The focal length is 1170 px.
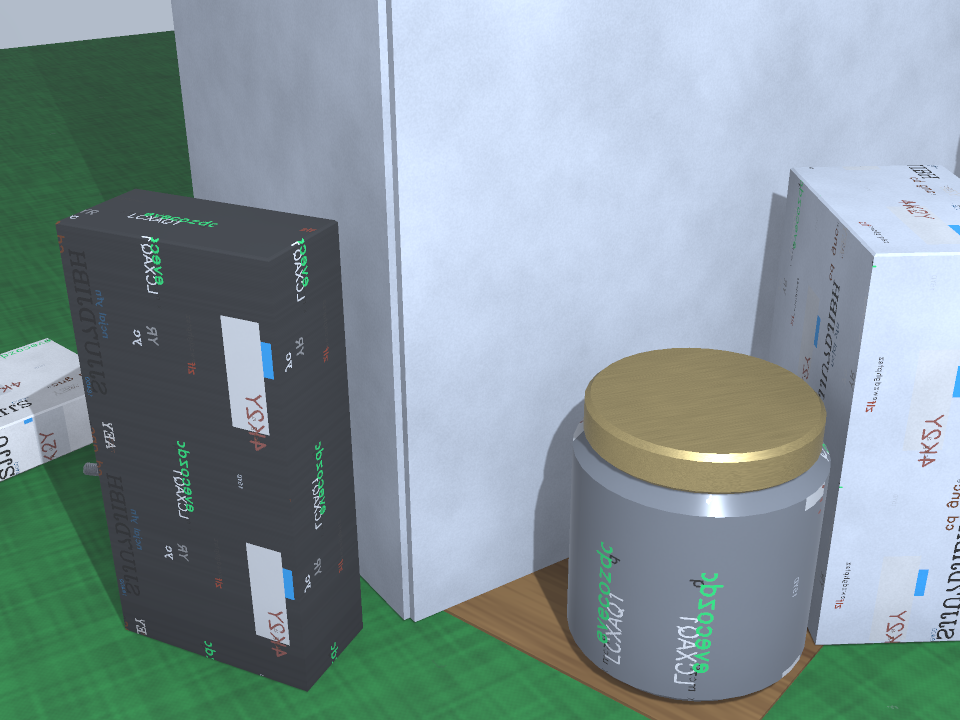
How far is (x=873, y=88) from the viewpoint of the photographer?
49.1 cm

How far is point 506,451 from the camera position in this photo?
1.465ft

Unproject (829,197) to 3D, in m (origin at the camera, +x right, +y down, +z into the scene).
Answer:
(0.126, -0.058, 0.421)

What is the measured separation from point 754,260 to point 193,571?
0.256 meters

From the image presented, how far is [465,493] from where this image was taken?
0.442 m

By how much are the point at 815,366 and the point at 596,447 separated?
9.6cm

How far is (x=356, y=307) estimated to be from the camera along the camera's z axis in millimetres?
418

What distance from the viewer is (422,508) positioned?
0.433 m

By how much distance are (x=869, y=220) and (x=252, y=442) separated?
0.220 m

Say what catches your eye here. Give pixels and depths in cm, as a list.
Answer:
- box (879, 391): 39.1 cm

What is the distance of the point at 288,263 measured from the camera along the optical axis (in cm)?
35.6

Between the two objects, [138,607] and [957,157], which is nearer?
[138,607]

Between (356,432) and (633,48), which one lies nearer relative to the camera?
(633,48)

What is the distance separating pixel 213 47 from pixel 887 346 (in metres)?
0.282

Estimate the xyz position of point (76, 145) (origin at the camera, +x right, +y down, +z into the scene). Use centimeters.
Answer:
(-37.0, -19.6, 107.2)

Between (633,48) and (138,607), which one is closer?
(633,48)

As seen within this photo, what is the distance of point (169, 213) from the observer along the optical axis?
1.260 ft

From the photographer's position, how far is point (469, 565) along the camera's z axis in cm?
45.8
